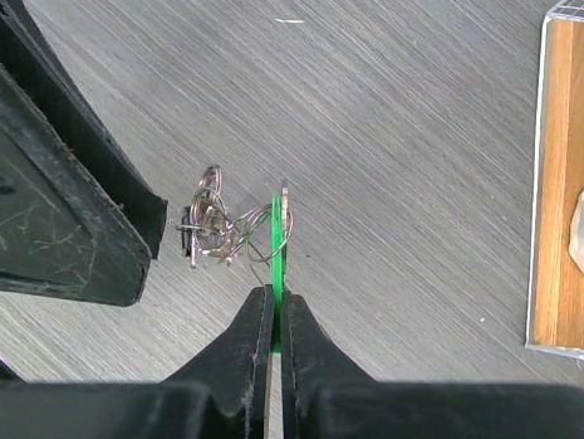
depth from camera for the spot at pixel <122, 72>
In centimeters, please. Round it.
Approx. 42 cm.
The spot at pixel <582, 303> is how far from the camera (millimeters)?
Approx. 418 mm.
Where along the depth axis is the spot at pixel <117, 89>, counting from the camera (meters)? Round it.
Approx. 0.42 m.
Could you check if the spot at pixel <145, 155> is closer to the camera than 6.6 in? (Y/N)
N.
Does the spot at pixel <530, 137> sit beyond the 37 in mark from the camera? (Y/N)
N.
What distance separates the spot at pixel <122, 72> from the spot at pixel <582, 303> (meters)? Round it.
Approx. 0.44 m.
